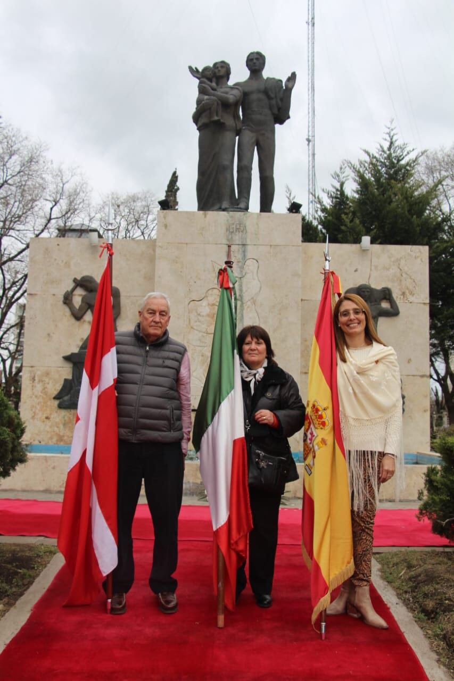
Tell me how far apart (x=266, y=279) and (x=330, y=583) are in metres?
4.96

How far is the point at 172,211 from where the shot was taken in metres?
7.68

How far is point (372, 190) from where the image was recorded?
14.8 m

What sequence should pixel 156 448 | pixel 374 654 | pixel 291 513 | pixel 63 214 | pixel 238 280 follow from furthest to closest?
1. pixel 63 214
2. pixel 238 280
3. pixel 291 513
4. pixel 156 448
5. pixel 374 654

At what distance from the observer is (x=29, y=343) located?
7.82 m

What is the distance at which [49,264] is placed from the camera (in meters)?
8.00

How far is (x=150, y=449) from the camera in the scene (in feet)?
10.8

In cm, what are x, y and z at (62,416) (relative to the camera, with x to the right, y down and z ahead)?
(-220, 101, 767)

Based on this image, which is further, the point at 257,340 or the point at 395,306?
the point at 395,306

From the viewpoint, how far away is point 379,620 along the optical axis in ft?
10.1

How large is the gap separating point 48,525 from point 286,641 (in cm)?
277

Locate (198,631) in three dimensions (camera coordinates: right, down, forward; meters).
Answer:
(-0.15, 1.50, 2.96)

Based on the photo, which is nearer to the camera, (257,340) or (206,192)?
(257,340)

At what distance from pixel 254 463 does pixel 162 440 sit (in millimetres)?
540

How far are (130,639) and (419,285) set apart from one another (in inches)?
250

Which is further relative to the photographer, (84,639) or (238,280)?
(238,280)

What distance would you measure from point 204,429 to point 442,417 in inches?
874

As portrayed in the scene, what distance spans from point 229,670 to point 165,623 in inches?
21.8

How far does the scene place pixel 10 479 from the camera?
7051 mm

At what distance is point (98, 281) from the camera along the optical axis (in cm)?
790

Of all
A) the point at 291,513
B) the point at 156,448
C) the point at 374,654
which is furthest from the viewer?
the point at 291,513

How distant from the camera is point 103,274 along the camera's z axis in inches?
142

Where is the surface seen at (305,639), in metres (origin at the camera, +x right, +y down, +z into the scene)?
(0.40, 1.51, 2.90)
